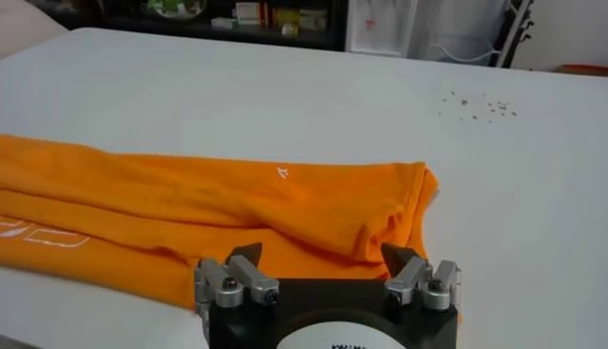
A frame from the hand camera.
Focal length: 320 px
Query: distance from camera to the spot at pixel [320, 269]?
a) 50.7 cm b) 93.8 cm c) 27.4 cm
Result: c
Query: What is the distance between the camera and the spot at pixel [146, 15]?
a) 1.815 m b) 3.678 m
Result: a
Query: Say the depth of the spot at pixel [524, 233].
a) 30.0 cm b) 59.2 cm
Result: a
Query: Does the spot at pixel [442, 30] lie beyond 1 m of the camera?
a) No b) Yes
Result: b
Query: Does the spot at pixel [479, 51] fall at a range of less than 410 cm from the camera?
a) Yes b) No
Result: a
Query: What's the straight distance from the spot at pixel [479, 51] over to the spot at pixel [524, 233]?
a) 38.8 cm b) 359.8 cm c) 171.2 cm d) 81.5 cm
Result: c
